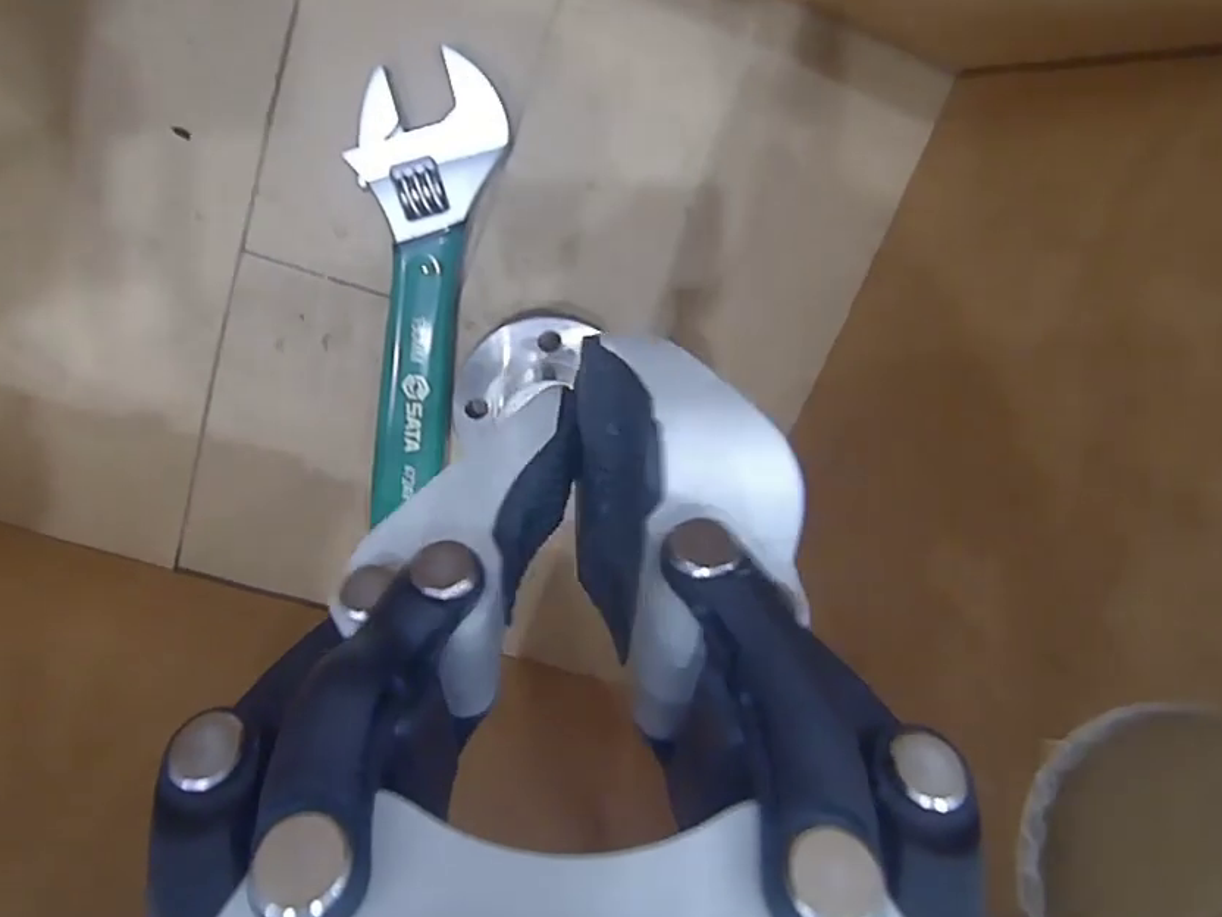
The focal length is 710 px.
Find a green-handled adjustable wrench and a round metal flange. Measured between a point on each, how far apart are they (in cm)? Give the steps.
Green-handled adjustable wrench: pixel (423, 177), depth ≈ 18.5 cm
Round metal flange: pixel (533, 354), depth ≈ 20.2 cm
Difference across the image ≈ 5.4 cm
Depth difference = 20.2 - 18.5 = 1.7 cm
Straight-line distance = sqrt(difference across the image^2 + depth difference^2) = sqrt(5.4^2 + 1.7^2) = 5.7 cm
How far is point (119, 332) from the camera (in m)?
0.21
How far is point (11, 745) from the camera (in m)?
0.17
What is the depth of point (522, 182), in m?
0.20
